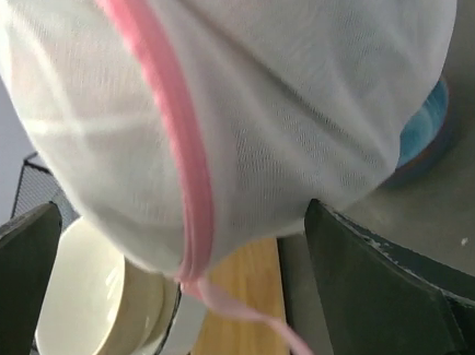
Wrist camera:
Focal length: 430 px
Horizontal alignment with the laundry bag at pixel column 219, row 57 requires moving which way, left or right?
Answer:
right
